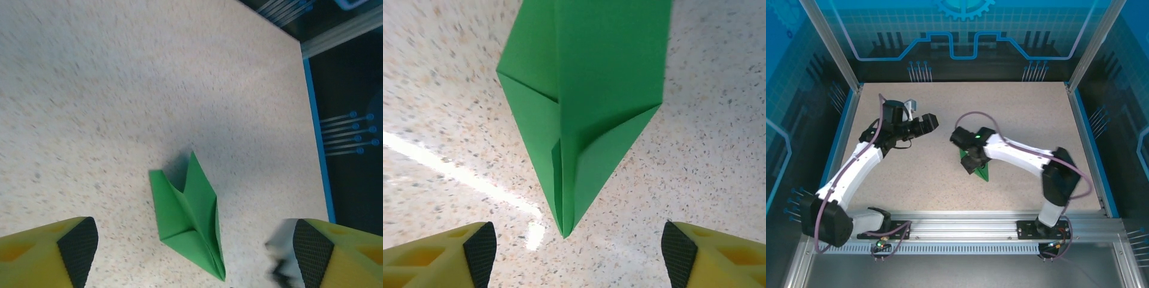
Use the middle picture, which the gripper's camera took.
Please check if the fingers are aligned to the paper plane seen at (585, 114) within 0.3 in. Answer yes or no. no
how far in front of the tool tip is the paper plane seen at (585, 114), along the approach around 3.8 in
